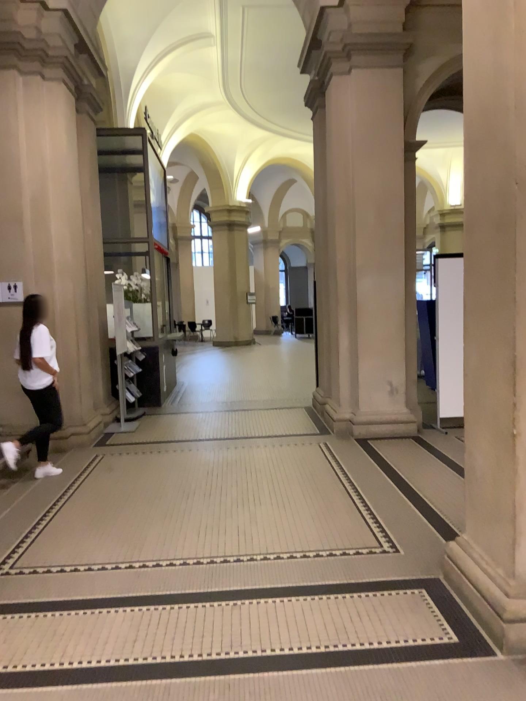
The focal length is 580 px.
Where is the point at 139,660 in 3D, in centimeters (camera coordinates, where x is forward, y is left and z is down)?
(253, 54, 135)

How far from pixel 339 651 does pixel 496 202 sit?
2098 mm

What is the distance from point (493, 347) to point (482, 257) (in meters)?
0.42

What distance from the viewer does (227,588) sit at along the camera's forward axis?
10.3 feet

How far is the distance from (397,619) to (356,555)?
2.29 feet

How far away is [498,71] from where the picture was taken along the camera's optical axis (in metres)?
2.44

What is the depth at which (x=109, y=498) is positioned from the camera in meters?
4.58

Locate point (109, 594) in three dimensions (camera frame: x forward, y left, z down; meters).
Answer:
(3.12, 0.83, 1.32)

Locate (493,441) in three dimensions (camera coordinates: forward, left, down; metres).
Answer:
(2.72, -1.07, 0.43)

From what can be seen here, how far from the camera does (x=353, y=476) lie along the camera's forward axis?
4895 millimetres

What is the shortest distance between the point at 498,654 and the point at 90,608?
1.95 meters

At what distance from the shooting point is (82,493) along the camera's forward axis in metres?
4.72

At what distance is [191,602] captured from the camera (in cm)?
301

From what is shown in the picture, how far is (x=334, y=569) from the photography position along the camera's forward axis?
3305 mm

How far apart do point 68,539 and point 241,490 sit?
1392 millimetres

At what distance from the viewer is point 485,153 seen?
8.42 feet

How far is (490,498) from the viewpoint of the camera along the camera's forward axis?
2730 millimetres
